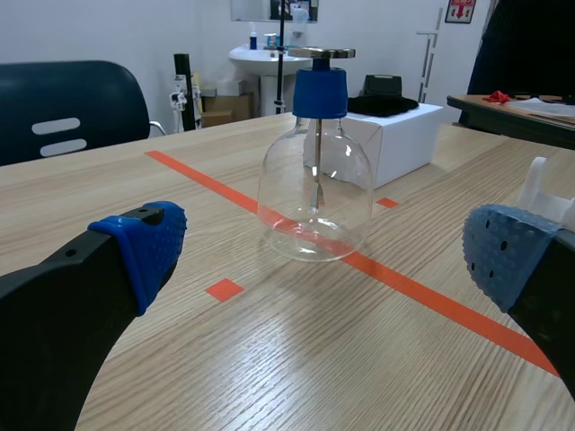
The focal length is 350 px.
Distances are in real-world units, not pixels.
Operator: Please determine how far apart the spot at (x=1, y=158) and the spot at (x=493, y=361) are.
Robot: about 96.4 cm
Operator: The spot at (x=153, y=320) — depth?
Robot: about 22.0 cm
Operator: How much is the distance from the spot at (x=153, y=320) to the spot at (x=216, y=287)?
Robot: about 4.7 cm
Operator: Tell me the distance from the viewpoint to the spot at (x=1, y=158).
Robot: about 76.5 cm
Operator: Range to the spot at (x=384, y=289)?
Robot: about 25.4 cm
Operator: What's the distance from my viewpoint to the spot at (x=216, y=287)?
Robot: about 25.0 cm
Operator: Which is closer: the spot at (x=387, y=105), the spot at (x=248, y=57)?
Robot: the spot at (x=387, y=105)
